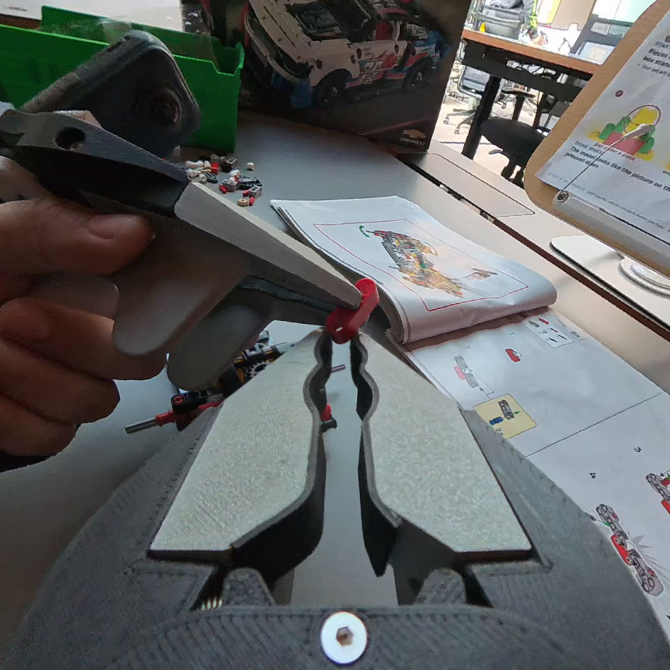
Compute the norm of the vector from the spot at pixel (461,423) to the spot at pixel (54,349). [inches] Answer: 5.5
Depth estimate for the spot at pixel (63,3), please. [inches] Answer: 35.0
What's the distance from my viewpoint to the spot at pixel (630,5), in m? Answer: 4.577
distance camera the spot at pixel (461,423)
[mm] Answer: 90
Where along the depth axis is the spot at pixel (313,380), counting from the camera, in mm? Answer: 106
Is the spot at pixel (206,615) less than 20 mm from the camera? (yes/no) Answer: no
